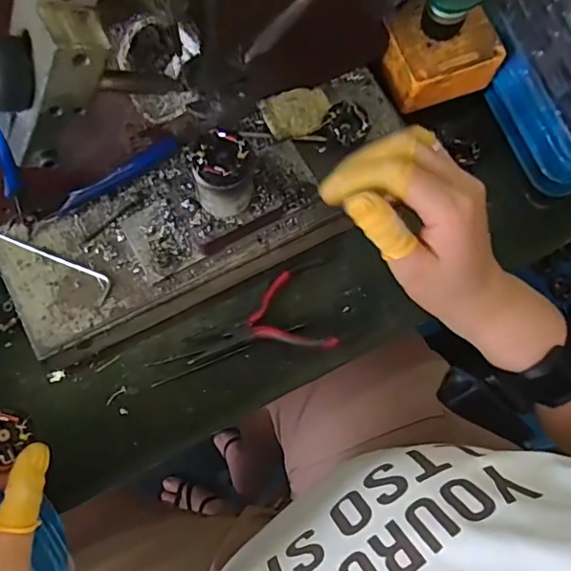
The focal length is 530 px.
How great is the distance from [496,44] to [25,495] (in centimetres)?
41.8

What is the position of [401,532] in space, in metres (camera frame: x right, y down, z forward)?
(0.059, 0.127, 0.272)

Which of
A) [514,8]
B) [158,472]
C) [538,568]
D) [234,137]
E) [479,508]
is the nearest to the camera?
[538,568]

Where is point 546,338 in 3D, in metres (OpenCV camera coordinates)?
(0.162, 0.034, 0.351)

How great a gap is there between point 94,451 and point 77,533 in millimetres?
240

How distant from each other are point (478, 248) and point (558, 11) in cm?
16.4

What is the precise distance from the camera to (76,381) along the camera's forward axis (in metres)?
0.375

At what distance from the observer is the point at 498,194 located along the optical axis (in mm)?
463

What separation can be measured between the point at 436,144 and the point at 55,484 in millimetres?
337

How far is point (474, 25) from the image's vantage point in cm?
41.0

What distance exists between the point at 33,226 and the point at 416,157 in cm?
24.8

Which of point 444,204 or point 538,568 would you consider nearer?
point 538,568

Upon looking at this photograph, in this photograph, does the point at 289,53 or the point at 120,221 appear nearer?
the point at 120,221

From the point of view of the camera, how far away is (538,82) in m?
0.392

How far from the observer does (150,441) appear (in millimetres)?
364

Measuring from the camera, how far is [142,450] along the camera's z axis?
1.189 ft

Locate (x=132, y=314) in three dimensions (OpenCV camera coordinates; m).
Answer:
(-0.102, 0.020, 0.344)

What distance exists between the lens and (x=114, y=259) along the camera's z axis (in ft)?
1.147

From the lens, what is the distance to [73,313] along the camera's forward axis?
33.9cm

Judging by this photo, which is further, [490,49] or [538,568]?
[490,49]

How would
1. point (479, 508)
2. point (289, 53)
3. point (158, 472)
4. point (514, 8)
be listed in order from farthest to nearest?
point (158, 472) → point (289, 53) → point (514, 8) → point (479, 508)

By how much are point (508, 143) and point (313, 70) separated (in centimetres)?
16.2

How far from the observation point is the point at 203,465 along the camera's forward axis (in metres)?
0.893
